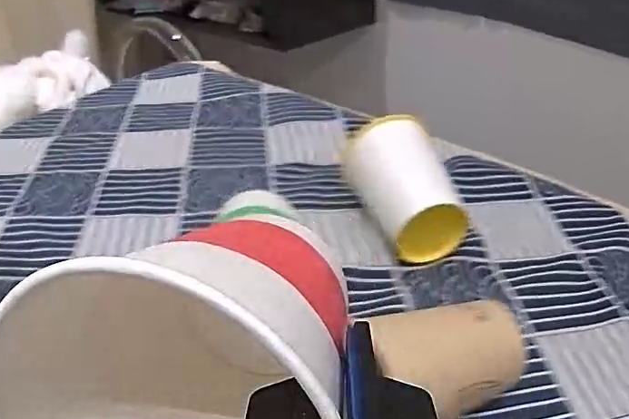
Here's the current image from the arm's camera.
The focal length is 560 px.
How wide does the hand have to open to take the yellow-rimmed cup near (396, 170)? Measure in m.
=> ~0.060 m
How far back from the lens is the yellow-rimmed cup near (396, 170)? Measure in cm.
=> ~37.7 cm
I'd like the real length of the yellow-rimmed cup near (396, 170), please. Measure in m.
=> ~0.110 m
